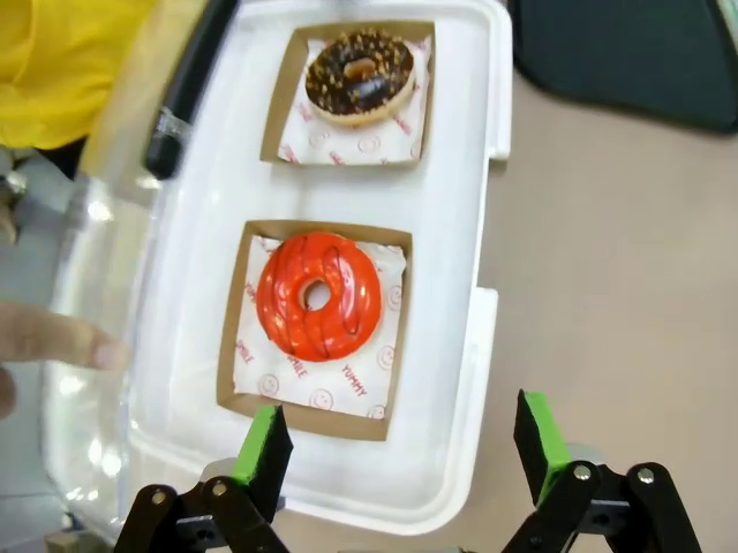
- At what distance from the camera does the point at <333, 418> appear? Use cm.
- 29.2 cm
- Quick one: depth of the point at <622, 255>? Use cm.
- 28.5 cm
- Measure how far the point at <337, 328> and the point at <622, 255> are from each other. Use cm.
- 22.4 cm
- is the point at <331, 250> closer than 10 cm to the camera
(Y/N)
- N
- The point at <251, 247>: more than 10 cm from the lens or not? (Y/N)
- Y
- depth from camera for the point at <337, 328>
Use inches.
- 10.9 in
